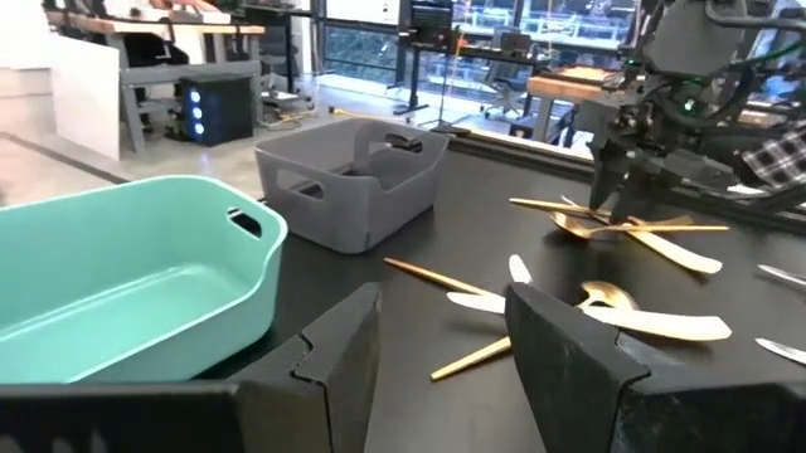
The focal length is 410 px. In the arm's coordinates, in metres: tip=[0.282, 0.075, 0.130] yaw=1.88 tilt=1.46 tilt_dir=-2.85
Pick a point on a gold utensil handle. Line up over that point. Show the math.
Gold utensil handle: pixel (435, 277)
Going straight down, the gripper lands: below the image
Gap right in the image ≈ 0.029 m
Gap up in the image ≈ 0.218 m
Image right, in the arm's axes = (cos(yaw), sin(yaw)) = (cos(1.88), sin(1.88)) = (-0.304, 0.953)
Image up, in the arm's axes = (-sin(yaw), cos(yaw)) = (-0.953, -0.304)
Move = gap right · image right + gap up · image up = 0.029 · (-0.304, 0.953) + 0.218 · (-0.953, -0.304) = (-0.217, -0.039) m
Target = tip + move = (0.282, 0.075) + (-0.217, -0.039) = (0.065, 0.036) m
Length of the move = √((-0.217)² + (-0.039)²) = 0.220 m
Lined up before the move (within 0.02 m)? 0.220 ≥ 0.02, so no
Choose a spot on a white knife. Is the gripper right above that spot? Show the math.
White knife: pixel (776, 347)
Going straight down, the gripper lands: below the image
Gap right in the image ≈ 0.298 m
Gap up in the image ≈ 0.157 m
Image right, in the arm's axes = (cos(yaw), sin(yaw)) = (cos(1.88), sin(1.88)) = (-0.304, 0.953)
Image up, in the arm's axes = (-sin(yaw), cos(yaw)) = (-0.953, -0.304)
Move = gap right · image right + gap up · image up = 0.298 · (-0.304, 0.953) + 0.157 · (-0.953, -0.304) = (-0.240, 0.236) m
Target = tip + move = (0.282, 0.075) + (-0.240, 0.236) = (0.042, 0.311) m
Length of the move = √((-0.240)² + 0.236²) = 0.337 m
Lined up (within 0.02 m)? 0.337 ≥ 0.02, so no
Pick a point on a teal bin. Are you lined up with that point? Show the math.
Teal bin: pixel (139, 277)
Going straight down, the gripper lands: below the image
Gap right in the image ≈ -0.204 m
Gap up in the image ≈ 0.173 m
Image right, in the arm's axes = (cos(yaw), sin(yaw)) = (cos(1.88), sin(1.88)) = (-0.304, 0.953)
Image up, in the arm's axes = (-sin(yaw), cos(yaw)) = (-0.953, -0.304)
Move = gap right · image right + gap up · image up = -0.204 · (-0.304, 0.953) + 0.173 · (-0.953, -0.304) = (-0.103, -0.247) m
Target = tip + move = (0.282, 0.075) + (-0.103, -0.247) = (0.179, -0.172) m
Length of the move = √((-0.103)² + (-0.247)²) = 0.268 m
Lined up (within 0.02 m)? 0.268 ≥ 0.02, so no
